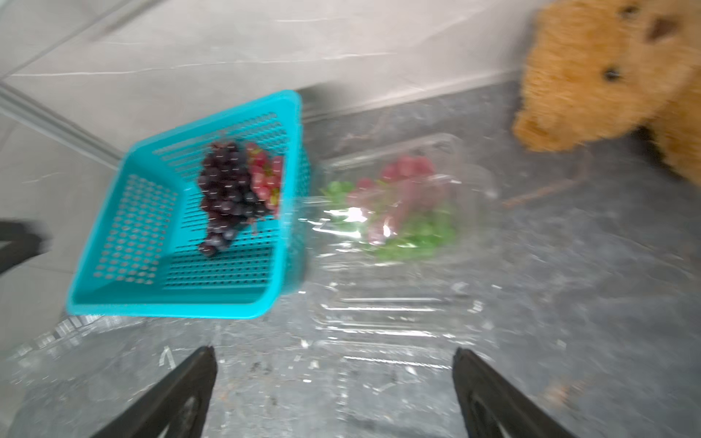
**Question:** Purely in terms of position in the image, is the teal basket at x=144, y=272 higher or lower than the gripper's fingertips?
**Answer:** higher

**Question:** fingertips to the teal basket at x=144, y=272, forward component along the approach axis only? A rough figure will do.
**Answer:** ~26 cm

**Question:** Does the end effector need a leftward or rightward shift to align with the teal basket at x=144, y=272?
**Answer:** left

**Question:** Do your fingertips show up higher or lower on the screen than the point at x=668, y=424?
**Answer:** higher

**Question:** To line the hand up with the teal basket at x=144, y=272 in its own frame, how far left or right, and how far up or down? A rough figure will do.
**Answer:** 32 cm to the left, 17 cm down

